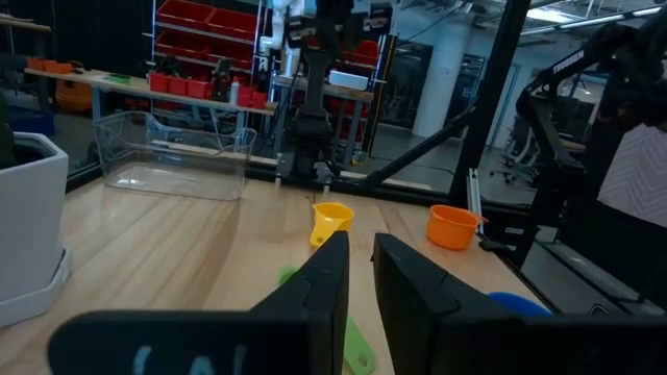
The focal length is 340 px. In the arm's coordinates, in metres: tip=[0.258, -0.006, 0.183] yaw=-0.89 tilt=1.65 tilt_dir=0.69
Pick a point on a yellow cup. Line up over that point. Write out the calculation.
Yellow cup: pixel (335, 222)
Going straight down, the gripper lands: below the picture
Error right in the picture ~ 0.017 m
Error up in the picture ~ 0.398 m
Picture right, in the arm's axes = (cos(yaw), sin(yaw)) = (cos(-0.89), sin(-0.89)) = (0.629, -0.777)
Picture up, in the arm's axes = (-sin(yaw), cos(yaw)) = (0.777, 0.629)
Move = error right * picture right + error up * picture up = 0.017 * (0.629, -0.777) + 0.398 * (0.777, 0.629) = (0.320, 0.237) m
Target = tip + move = (0.258, -0.006) + (0.320, 0.237) = (0.578, 0.231) m
Distance to move = sqrt(0.320**2 + 0.237**2) = 0.398 m
Lined up to begin with (within 0.02 m)? 0.398 >= 0.02, so no
